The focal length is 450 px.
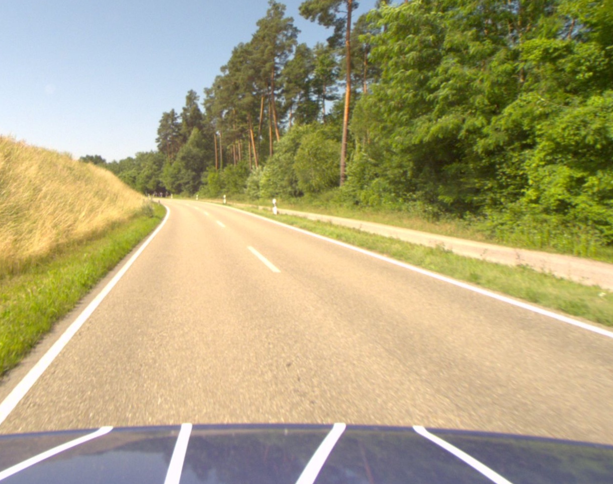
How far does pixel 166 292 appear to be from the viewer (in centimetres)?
745

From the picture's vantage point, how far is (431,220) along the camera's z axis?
885 inches

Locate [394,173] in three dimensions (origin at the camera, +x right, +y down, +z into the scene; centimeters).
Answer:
(424, -374, 2613)

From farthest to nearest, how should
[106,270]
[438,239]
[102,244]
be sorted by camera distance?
[438,239] → [102,244] → [106,270]

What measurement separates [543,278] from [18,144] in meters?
24.9

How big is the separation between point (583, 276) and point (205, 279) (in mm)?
8545

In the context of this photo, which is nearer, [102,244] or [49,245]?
[49,245]

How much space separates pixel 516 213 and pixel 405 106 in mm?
6811

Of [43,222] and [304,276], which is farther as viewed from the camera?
[43,222]

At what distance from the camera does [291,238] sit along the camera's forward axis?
16313 mm

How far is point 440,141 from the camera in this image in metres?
21.0

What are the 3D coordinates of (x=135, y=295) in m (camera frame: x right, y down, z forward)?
(-2.89, 0.91, 7.23)

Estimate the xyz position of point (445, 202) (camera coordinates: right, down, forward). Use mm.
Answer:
(5225, -1708, 20570)

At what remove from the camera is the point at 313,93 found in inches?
2982

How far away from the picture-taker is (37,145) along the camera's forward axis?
24838 mm

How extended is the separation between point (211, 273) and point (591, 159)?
12.2 meters

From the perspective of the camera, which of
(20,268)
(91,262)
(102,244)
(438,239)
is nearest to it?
(20,268)

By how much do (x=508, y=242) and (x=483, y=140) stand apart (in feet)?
12.4

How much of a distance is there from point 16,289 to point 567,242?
14.0m

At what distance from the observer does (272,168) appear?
6145 centimetres

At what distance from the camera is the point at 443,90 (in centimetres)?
2165

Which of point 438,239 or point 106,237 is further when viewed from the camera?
point 438,239

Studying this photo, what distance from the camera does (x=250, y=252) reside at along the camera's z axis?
1242 cm
